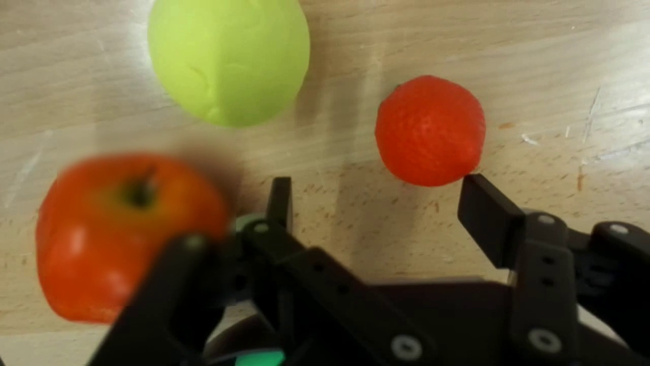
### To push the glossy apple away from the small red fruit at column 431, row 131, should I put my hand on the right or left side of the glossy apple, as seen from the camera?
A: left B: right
B

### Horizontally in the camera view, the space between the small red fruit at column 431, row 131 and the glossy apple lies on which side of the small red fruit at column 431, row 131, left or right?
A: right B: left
B

